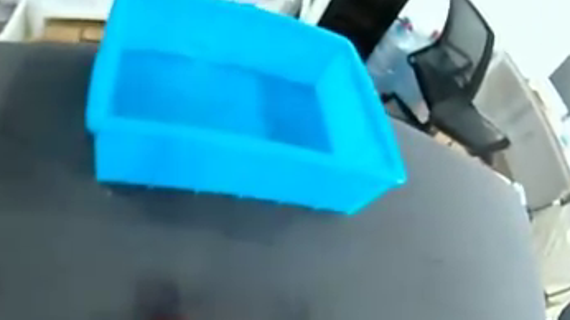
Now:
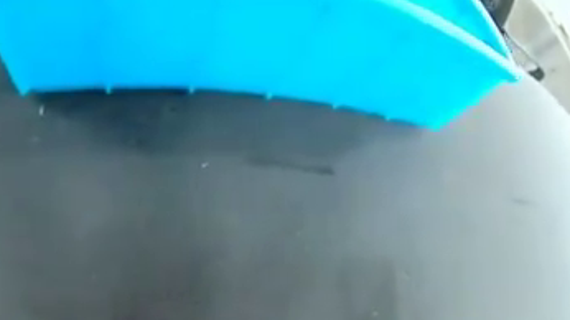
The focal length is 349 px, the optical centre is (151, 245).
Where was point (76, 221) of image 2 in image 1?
[129, 259]
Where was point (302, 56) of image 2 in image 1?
[259, 177]
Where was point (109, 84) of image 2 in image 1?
[152, 184]
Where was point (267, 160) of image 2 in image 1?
[234, 234]
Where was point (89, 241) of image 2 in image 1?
[136, 270]
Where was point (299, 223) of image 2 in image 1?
[249, 269]
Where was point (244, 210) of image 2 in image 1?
[219, 260]
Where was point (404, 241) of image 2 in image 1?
[317, 284]
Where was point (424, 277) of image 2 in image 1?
[331, 306]
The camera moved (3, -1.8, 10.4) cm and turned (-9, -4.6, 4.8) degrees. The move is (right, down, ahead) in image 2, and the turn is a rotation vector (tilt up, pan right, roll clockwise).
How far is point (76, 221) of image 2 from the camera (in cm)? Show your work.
Match in image 1: (129, 259)
Lens distortion: small
Without the rotation = (129, 259) rotated by (9, 4.6, -4.8) degrees = (156, 205)
Shift in x = 156 - 76 = 80 px
Pixels from centre = 156 - 151 = 5 px
Depth = (focal length * move right - pixels from centre * move ahead) / shift = (349 * 3 - 5 * 10.4) / 80 = (1047 - 52) / 80 = 995 / 80 = 12.4 cm
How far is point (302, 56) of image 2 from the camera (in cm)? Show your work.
Match in image 1: (259, 177)
Lens distortion: too large to triangulate
Depth by eye: about 10.8 cm
